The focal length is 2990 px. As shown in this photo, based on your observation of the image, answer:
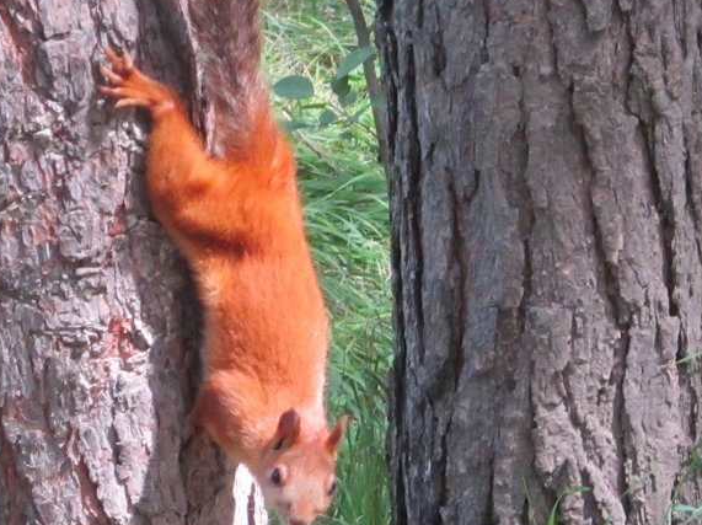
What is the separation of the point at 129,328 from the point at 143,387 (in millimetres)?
96

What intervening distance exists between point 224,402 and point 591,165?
727mm

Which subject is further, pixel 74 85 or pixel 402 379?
pixel 402 379

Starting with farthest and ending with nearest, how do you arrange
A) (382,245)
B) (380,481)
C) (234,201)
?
(382,245) → (380,481) → (234,201)

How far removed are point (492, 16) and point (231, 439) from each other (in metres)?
0.78

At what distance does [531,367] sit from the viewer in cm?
461

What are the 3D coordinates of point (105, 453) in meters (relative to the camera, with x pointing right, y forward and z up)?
(-0.32, 3.94, -0.25)

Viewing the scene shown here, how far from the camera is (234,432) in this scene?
4.21m

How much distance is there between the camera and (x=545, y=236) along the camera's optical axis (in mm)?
4546

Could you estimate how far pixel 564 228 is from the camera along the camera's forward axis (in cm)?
453

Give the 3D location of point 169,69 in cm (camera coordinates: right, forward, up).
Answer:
(-24, 392, 25)

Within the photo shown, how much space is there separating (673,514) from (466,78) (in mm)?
759

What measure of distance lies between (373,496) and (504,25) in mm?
1845

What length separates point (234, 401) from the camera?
165 inches

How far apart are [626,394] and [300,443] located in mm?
535

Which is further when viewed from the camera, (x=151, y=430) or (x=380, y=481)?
(x=380, y=481)

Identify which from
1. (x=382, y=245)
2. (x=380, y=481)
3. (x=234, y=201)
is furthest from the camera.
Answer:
(x=382, y=245)

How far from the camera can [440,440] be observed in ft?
15.8

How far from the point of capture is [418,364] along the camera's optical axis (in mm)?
4862

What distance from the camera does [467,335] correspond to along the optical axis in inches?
185

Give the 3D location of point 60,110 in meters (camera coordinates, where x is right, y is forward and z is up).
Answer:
(-0.36, 3.69, 0.19)

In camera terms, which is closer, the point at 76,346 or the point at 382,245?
the point at 76,346

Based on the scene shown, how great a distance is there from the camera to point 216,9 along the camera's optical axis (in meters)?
4.60
